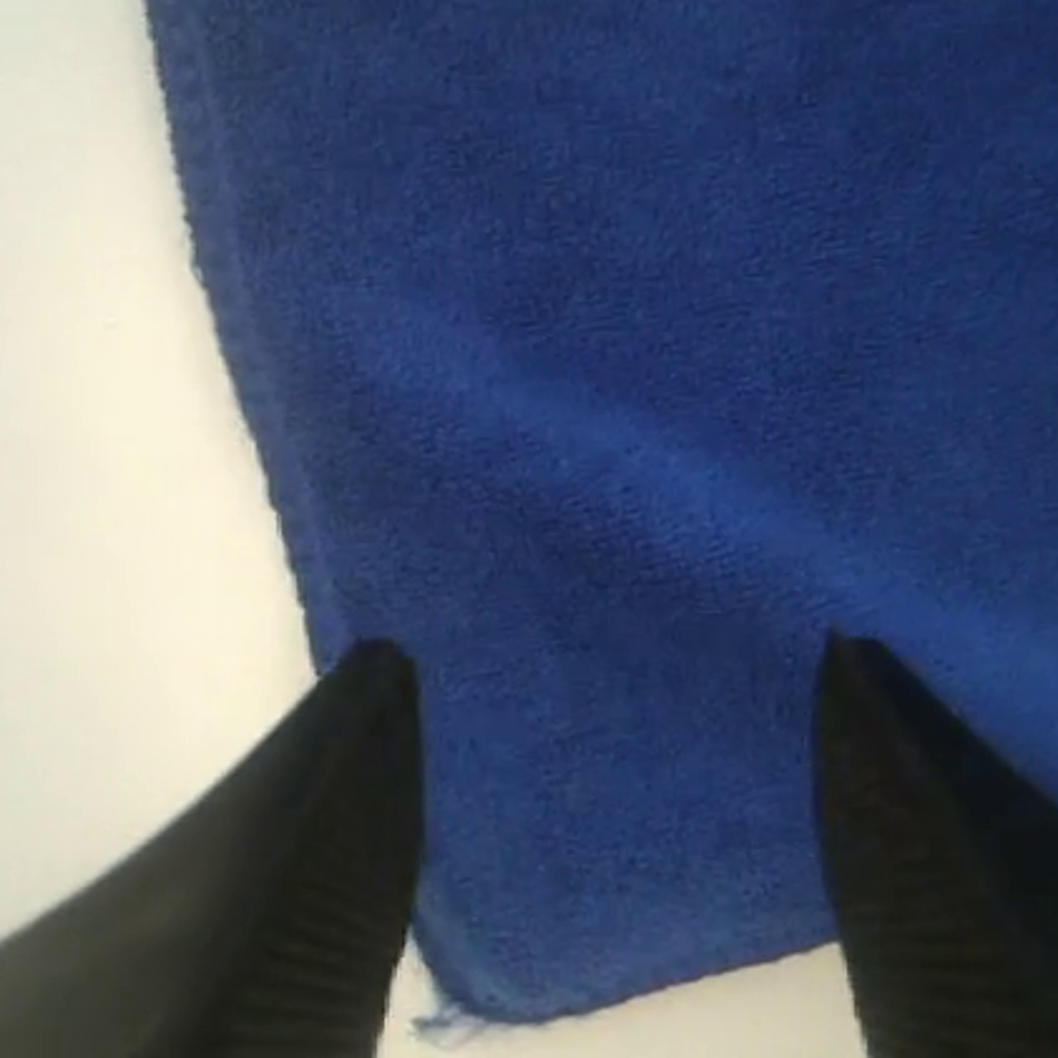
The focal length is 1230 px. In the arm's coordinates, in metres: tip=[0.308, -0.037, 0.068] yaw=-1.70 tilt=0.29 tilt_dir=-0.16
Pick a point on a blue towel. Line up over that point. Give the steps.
Blue towel: pixel (735, 255)
Where the gripper would land: (607, 603)
Offset right in the picture ≈ 0.018 m
Offset up in the picture ≈ 0.048 m
Picture right, in the arm's axes = (cos(yaw), sin(yaw)) = (cos(-1.70), sin(-1.70)) = (-0.129, -0.992)
Picture up, in the arm's axes = (-sin(yaw), cos(yaw)) = (0.992, -0.129)
Move = offset right · picture right + offset up · picture up = 0.018 · (-0.129, -0.992) + 0.048 · (0.992, -0.129) = (0.045, -0.024) m
Target = tip + move = (0.308, -0.037) + (0.045, -0.024) = (0.353, -0.061) m
Length of the move = √(0.045² + (-0.024)²) = 0.051 m
Lined up before moving (within 0.02 m)? 0.051 ≥ 0.02, so no
